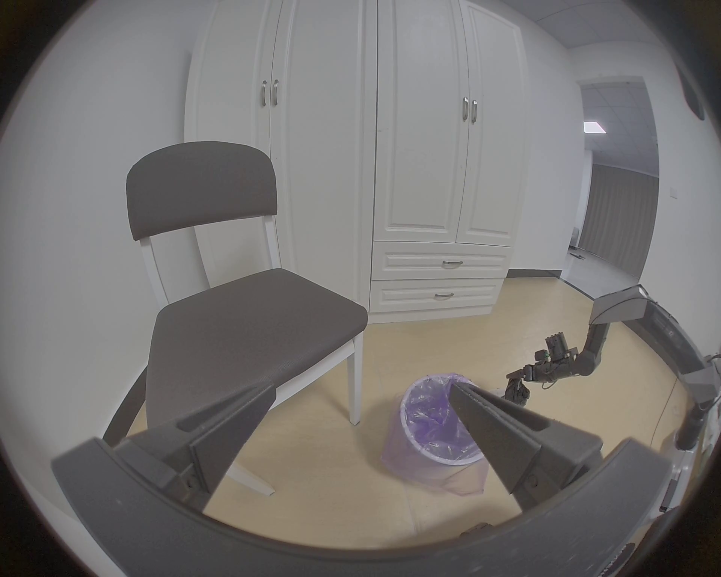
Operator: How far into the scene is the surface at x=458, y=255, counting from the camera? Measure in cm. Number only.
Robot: 87.8
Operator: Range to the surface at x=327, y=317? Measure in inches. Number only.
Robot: 13.5
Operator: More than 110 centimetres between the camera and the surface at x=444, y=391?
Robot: No.
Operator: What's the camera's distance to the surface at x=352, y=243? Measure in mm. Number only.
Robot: 808
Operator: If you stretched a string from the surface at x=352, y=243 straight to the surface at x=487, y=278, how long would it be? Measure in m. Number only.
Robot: 0.762
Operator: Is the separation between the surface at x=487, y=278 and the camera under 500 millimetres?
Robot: No.
